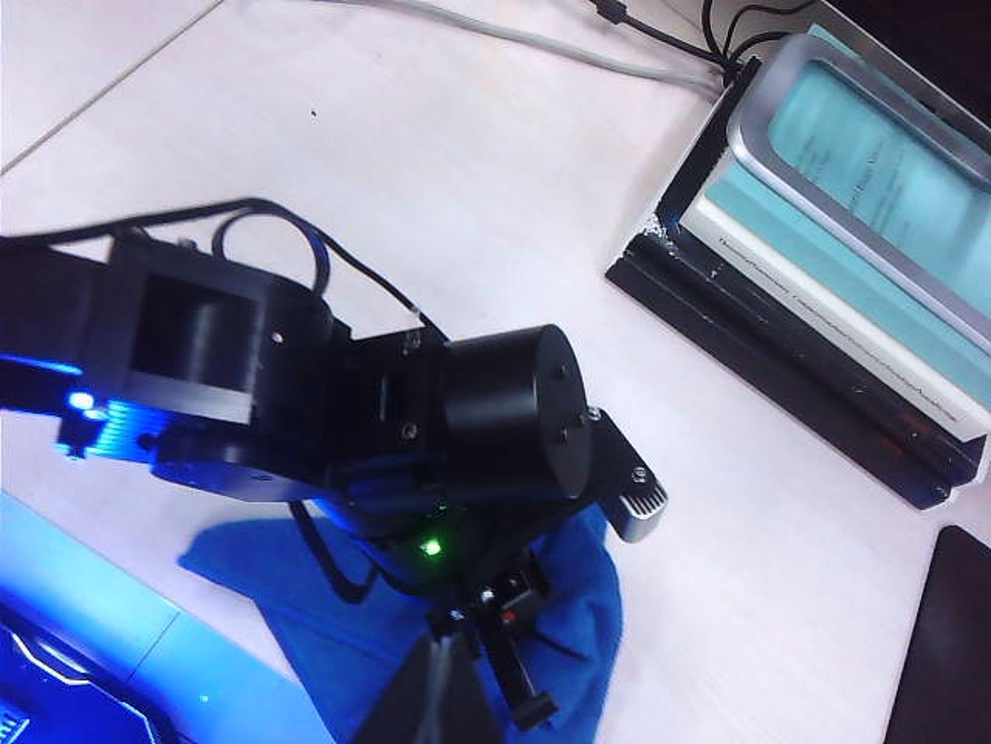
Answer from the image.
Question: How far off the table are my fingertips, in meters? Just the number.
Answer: 0.307

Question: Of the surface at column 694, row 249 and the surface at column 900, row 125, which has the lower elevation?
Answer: surface at column 694, row 249

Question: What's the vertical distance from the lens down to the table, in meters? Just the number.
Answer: 0.408

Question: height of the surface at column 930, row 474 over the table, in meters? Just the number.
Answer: 0.031

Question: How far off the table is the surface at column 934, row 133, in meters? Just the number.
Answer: 0.103

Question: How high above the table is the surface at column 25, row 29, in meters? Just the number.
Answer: 0.000

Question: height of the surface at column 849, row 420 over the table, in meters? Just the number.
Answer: 0.027

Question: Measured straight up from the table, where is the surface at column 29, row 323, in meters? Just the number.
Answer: 0.221

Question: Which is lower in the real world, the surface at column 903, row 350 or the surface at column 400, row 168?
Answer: surface at column 400, row 168

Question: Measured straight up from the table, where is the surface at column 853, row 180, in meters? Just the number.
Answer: 0.098

